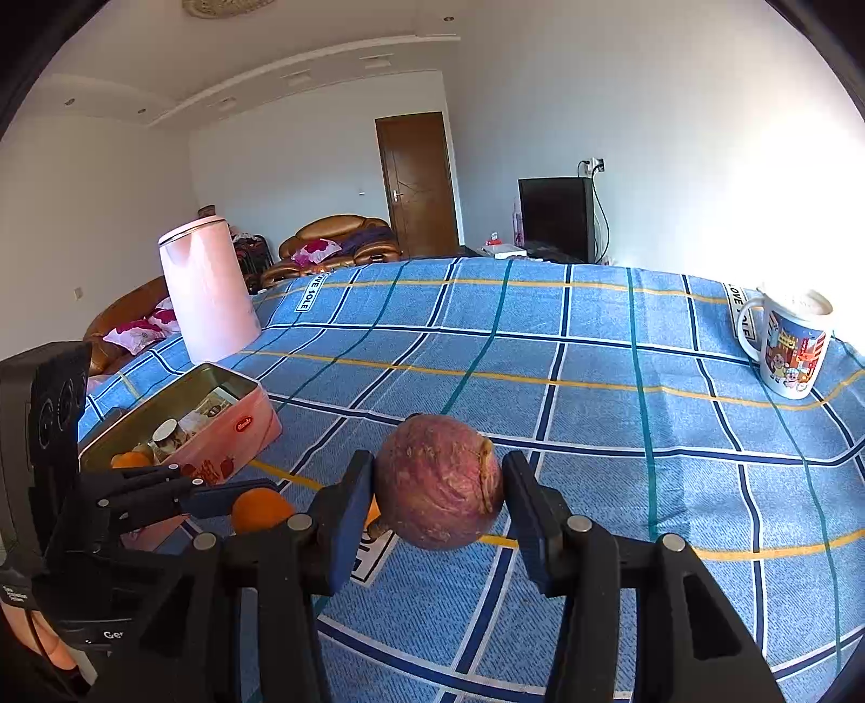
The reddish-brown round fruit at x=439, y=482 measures 4 centimeters across.
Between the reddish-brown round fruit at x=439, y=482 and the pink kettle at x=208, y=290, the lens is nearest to the reddish-brown round fruit.
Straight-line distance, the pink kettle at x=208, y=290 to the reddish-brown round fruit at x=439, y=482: 47 centimeters.
